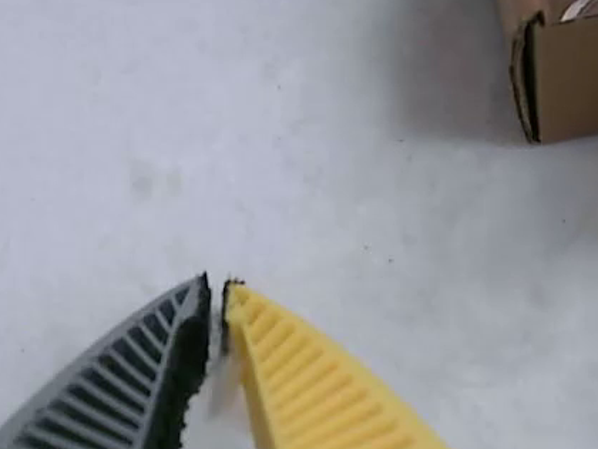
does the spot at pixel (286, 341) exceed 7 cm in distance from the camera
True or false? True
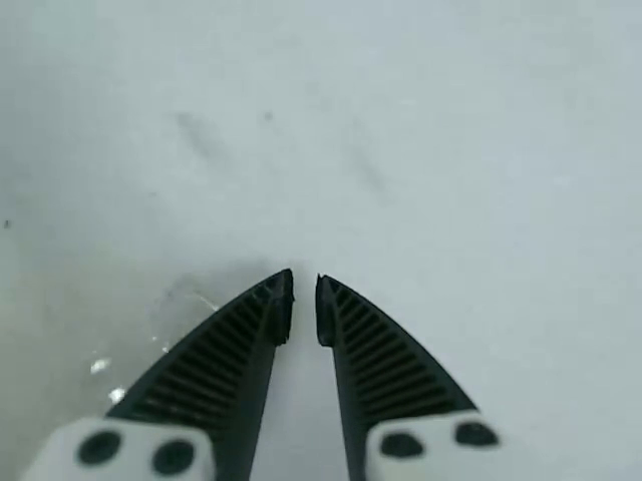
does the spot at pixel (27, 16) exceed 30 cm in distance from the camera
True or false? False
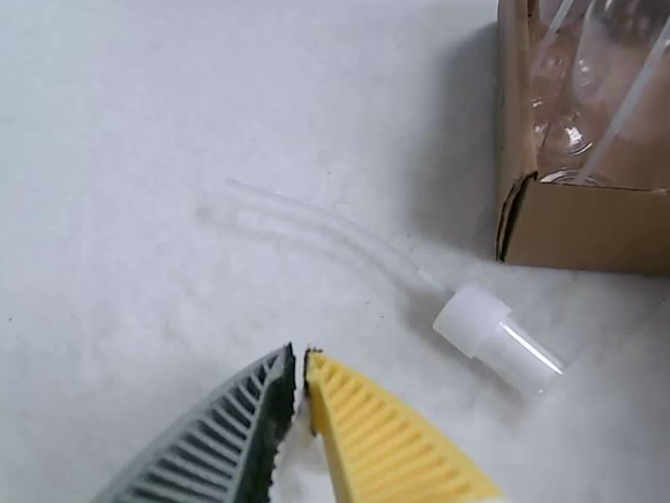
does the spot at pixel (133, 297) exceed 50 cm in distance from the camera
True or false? False
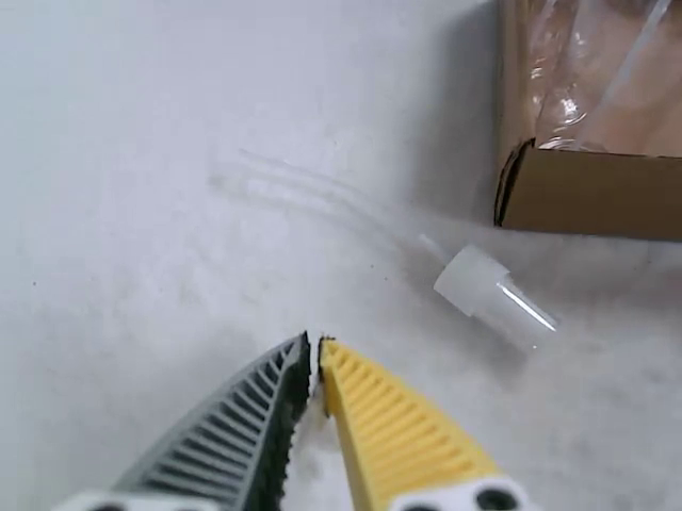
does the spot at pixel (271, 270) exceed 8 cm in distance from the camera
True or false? True
